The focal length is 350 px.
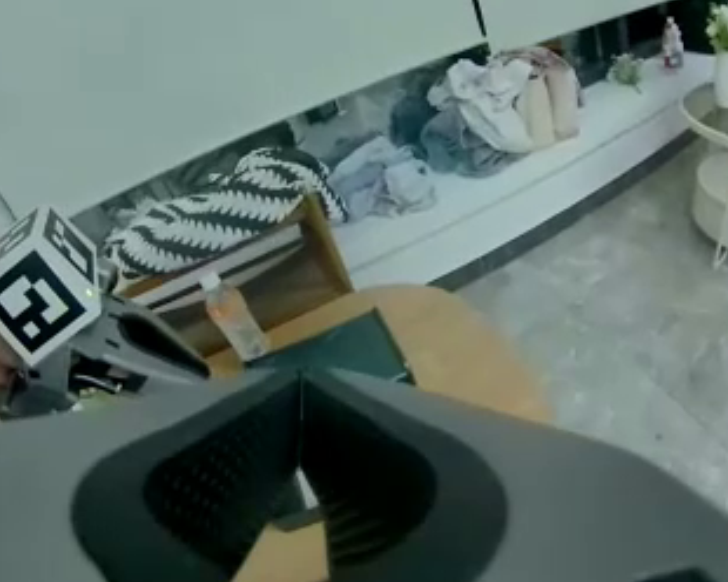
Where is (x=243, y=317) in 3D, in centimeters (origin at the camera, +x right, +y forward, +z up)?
(-20.9, 61.1, -5.3)

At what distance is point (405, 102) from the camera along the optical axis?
1.322 metres

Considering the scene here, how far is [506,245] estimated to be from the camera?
49.66 inches

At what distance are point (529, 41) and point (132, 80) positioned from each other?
53.33 inches

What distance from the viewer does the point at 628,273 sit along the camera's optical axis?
43.15 inches

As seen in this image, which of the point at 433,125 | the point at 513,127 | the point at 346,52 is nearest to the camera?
the point at 346,52

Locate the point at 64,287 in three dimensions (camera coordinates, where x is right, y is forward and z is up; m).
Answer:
(-0.178, 0.173, -0.008)

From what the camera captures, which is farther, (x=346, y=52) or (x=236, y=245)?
(x=346, y=52)

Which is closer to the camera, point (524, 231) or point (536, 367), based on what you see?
point (536, 367)

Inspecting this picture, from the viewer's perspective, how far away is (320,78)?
91.9cm

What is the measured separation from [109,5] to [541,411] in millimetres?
1305

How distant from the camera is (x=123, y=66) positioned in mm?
716

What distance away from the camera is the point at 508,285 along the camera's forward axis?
1.246m

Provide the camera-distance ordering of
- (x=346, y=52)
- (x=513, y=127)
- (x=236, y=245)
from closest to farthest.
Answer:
(x=236, y=245), (x=346, y=52), (x=513, y=127)

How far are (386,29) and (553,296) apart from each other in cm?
100.6

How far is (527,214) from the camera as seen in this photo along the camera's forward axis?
3.983 feet

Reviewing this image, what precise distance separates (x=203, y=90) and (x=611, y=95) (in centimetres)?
159.4

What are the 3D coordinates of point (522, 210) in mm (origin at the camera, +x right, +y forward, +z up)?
(558, 1192, 261)

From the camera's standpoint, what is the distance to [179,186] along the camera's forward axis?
122.5cm

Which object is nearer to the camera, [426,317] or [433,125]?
[426,317]

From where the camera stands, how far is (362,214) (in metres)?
1.109

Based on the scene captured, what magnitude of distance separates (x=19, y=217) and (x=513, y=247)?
174.3 centimetres

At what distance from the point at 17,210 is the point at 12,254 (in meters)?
1.172
